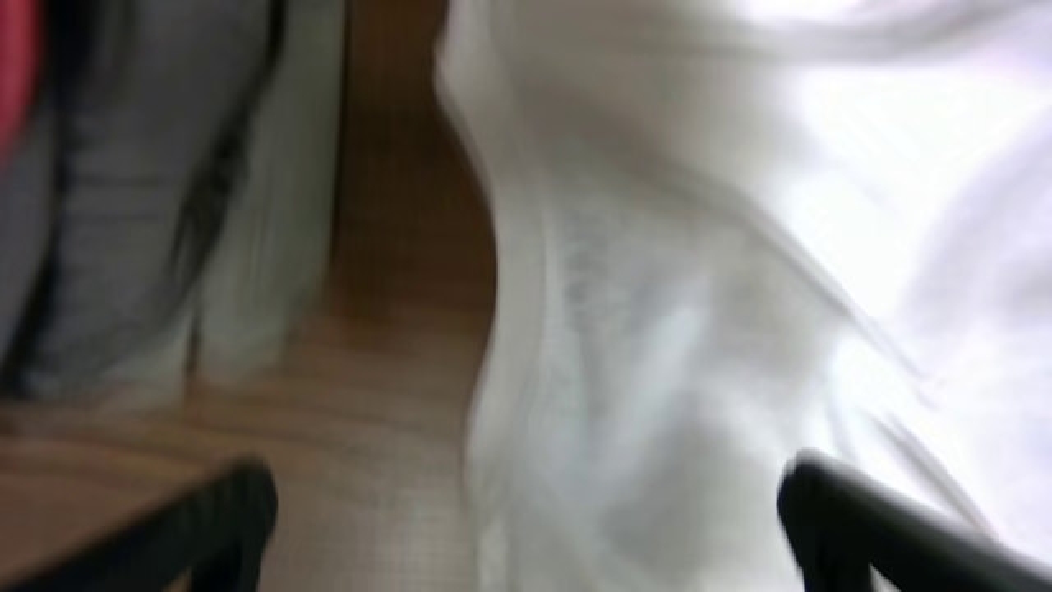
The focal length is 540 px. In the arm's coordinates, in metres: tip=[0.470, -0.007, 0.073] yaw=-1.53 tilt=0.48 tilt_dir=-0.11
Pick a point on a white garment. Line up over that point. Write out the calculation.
White garment: at (761, 163)
Going straight down, the gripper lands at: (508, 402)
Error right in the image ≈ 0.084 m
Error up in the image ≈ 0.082 m
Image right, in the arm's axes = (cos(yaw), sin(yaw)) = (cos(-1.53), sin(-1.53)) = (0.041, -0.999)
Image up, in the arm's axes = (-sin(yaw), cos(yaw)) = (0.999, 0.041)
Move = error right × image right + error up × image up = 0.084 × (0.041, -0.999) + 0.082 × (0.999, 0.041) = (0.085, -0.081) m
Goal = tip + move = (0.470, -0.007) + (0.085, -0.081) = (0.555, -0.088) m
Distance to move = √(0.085² + (-0.081)²) = 0.117 m
Lined up before the move (within 0.02 m)? 0.117 ≥ 0.02, so no
